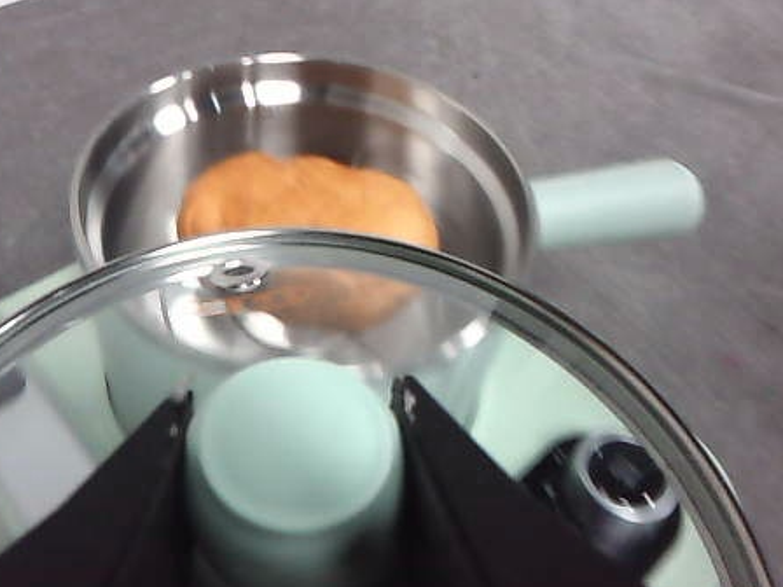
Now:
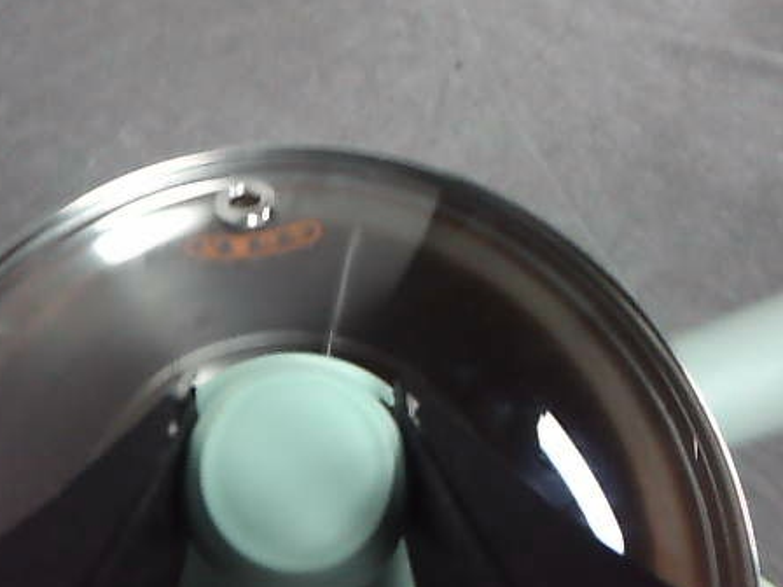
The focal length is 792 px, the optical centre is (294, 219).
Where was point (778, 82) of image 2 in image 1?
[738, 109]
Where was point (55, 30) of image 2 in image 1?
[163, 26]
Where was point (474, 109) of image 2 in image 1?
[483, 106]
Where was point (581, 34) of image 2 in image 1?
[579, 62]
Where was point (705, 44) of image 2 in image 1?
[681, 77]
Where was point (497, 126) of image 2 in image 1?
[499, 120]
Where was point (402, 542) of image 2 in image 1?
on the gripper
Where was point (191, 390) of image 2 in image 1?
on the gripper
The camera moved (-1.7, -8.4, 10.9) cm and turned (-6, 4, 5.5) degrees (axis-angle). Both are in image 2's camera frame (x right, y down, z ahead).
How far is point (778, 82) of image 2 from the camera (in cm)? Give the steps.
In image 1: (738, 109)
Lens distortion: small
Corrected for the turn = (738, 109) rotated by (6, -4, -5.5) degrees = (661, -11)
Disparity in x = 661 - 778 = -117 px
Pixels from centre = 661 - 294 = 367 px
Depth = (focal length × move right - pixels from centre × move ahead) / disparity = (792 × (-1.7) - 367 × 10.9) / (-117) = (-1346.4 - 4000.3) / (-117) = -5346.7 / (-117) = 45.7 cm
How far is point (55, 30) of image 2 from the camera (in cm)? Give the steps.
In image 1: (163, 26)
Lens distortion: small
Corrected for the turn = (163, 26) rotated by (6, -4, -5.5) degrees = (77, -51)
Disparity in y = -51 - 30 = -81 px
Pixels from centre = -51 - 219 = -270 px
Depth = (focal length × move down - pixels from centre × move ahead) / disparity = (792 × (-8.4) - (-270) × 10.9) / (-81) = (-6652.8 - (-2943)) / (-81) = -3709.8 / (-81) = 45.8 cm
